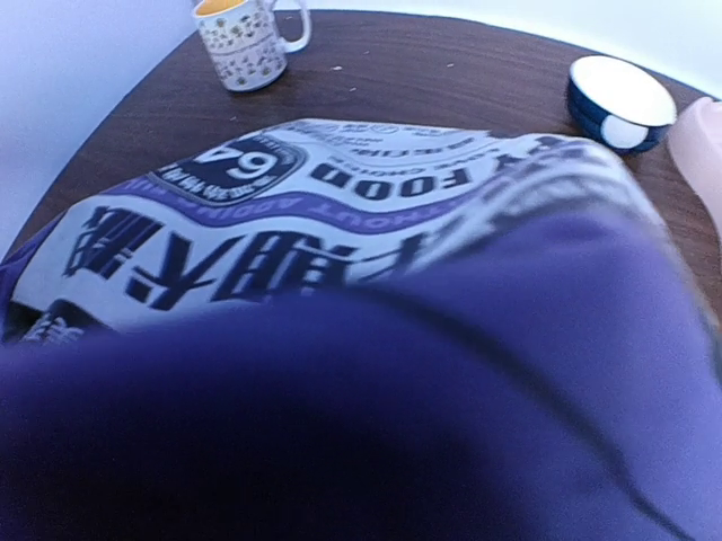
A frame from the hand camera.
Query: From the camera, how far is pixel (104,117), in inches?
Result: 19.2 in
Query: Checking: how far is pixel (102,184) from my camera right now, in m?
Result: 0.399 m
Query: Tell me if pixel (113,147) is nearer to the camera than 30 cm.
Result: no
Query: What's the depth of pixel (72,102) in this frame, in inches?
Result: 17.8 in
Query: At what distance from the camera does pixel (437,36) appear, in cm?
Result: 44.8 cm
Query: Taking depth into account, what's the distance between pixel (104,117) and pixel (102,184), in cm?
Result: 18.7 cm
